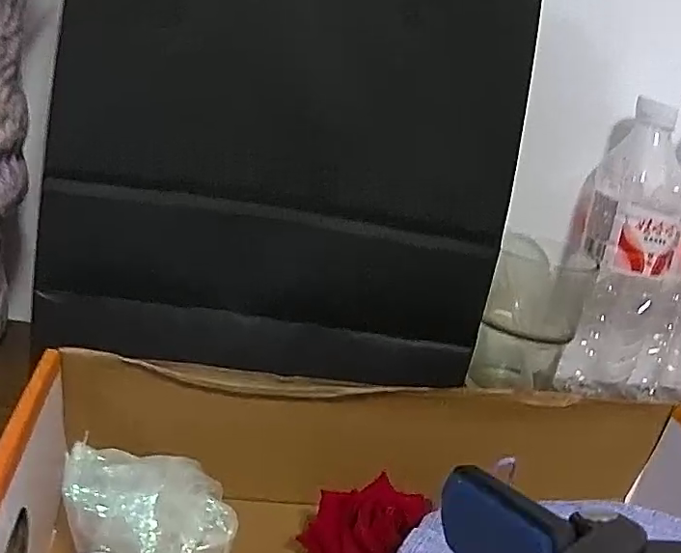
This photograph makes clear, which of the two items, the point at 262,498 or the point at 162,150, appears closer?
the point at 262,498

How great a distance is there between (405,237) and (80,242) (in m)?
0.177

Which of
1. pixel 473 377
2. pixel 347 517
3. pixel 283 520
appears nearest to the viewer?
pixel 347 517

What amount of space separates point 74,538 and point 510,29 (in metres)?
0.317

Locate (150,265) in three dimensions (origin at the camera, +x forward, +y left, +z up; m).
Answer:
(0.384, 0.103, 0.006)

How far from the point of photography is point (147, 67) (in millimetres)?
353

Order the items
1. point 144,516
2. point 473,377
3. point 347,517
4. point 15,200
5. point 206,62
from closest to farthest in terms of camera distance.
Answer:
point 144,516 → point 347,517 → point 206,62 → point 15,200 → point 473,377

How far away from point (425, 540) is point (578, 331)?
0.932 ft

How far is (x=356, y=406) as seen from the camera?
329mm

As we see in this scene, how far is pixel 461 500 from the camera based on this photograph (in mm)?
135

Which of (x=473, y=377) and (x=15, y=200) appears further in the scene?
(x=473, y=377)

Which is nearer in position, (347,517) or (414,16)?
(347,517)

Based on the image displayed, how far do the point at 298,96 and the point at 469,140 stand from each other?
0.093m

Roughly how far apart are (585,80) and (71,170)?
0.361 metres

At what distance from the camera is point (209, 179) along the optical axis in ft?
1.231

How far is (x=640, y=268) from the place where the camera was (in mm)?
484

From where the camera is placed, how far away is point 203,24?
0.352 metres

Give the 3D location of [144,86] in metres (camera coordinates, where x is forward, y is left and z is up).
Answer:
(0.355, 0.100, 0.100)

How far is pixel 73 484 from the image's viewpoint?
242 mm

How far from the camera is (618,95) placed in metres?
0.500

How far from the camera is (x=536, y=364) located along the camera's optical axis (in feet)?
1.598

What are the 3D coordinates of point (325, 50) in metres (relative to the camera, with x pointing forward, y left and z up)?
(0.364, 0.005, 0.117)

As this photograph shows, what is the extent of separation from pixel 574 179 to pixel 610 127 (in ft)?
0.158
